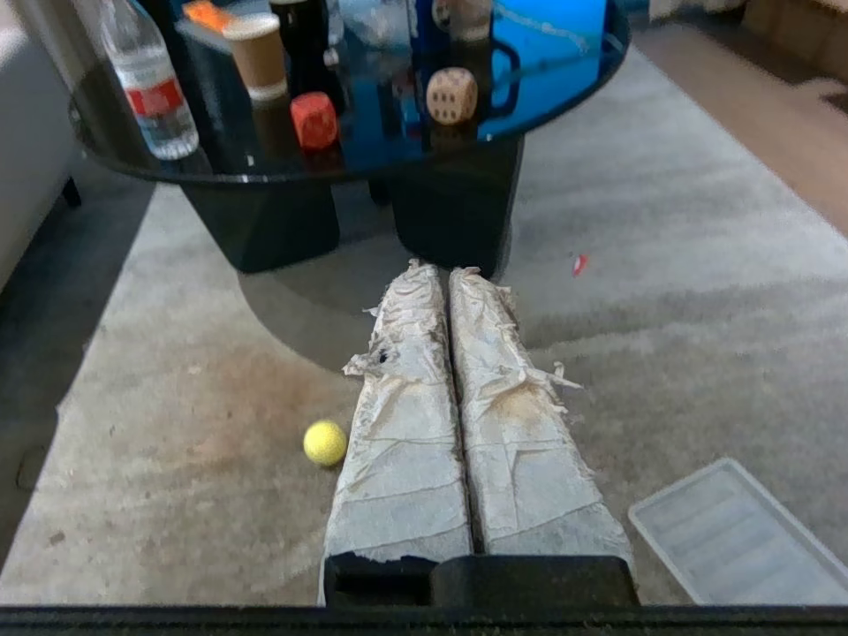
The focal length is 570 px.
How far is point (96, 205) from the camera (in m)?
1.548
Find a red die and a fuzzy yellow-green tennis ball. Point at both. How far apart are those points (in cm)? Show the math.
Red die: pixel (311, 107), depth ≈ 67.8 cm
Fuzzy yellow-green tennis ball: pixel (323, 442), depth ≈ 85.6 cm
Gap across the image ≈ 43.5 cm
Depth gap = 85.6 − 67.8 = 17.8 cm
Total distance = √(gap across the image² + depth gap²) = √(43.5² + 17.8²) = 47.0 cm
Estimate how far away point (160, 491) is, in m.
0.889
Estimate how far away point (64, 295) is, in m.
1.276
